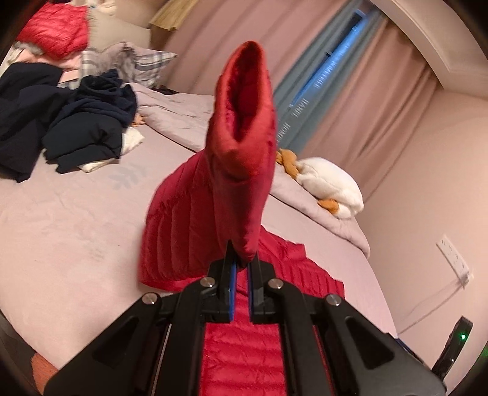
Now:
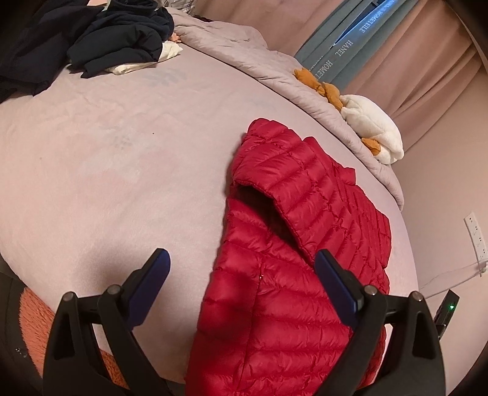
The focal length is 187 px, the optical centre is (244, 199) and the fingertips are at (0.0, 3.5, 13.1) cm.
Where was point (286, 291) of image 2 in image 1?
[228, 365]
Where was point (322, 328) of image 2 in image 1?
[264, 389]
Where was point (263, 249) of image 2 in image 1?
[208, 338]
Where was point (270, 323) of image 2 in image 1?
[217, 387]
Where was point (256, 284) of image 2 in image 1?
[204, 361]
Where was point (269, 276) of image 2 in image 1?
[213, 356]
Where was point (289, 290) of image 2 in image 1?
[231, 364]
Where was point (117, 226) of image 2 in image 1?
[106, 319]
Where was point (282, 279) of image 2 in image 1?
[224, 357]
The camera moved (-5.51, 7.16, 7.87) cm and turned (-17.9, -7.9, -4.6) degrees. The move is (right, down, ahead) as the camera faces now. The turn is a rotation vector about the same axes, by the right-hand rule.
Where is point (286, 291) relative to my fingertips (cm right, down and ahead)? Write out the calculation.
In image 1: (228, 365)
Lens distortion: too large to triangulate
Estimated depth: about 18.7 cm
Right of the camera: about 4.7 cm
Down from the camera: about 10.2 cm
From the fingertips = (right, down, depth) - fingertips = (4.7, 10.2, 18.7) - (0.0, 3.5, 13.1) = (4.7, 6.7, 5.6) cm
If I closed now, would that point be between the fingertips? no
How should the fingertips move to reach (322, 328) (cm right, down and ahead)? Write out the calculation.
In image 1: (264, 389)
Lens distortion: too large to triangulate
Estimated depth: about 17.1 cm
Right of the camera: about 9.4 cm
Down from the camera: about 15.5 cm
From the fingertips = (right, down, depth) - fingertips = (9.4, 15.5, 17.1) - (0.0, 3.5, 13.1) = (9.4, 12.0, 4.0) cm
If I closed now, would that point be between the fingertips? no
